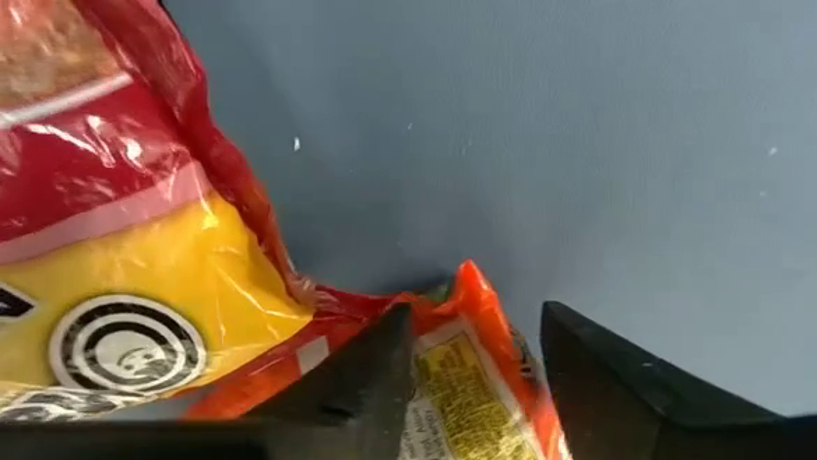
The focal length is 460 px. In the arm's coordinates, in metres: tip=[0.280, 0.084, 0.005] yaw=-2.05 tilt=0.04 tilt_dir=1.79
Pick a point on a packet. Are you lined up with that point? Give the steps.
Packet: pixel (485, 453)
Going straight down, the gripper lands at: (490, 328)
Gap right in the image: about -0.003 m
Gap up in the image: about -0.010 m
Image right, in the arm's axes = (cos(yaw), sin(yaw)) = (cos(-2.05), sin(-2.05)) = (-0.461, -0.887)
Image up, in the arm's axes = (-sin(yaw), cos(yaw)) = (0.887, -0.461)
Move = gap right * image right + gap up * image up = -0.003 * (-0.461, -0.887) + (-0.010) * (0.887, -0.461) = (-0.007, 0.007) m
Goal = tip + move = (0.280, 0.084) + (-0.007, 0.007) = (0.273, 0.091) m
Distance to move = sqrt((-0.007)^2 + 0.007^2) = 0.010 m
Lined up (within 0.02 m)? 0.010 < 0.02, so yes
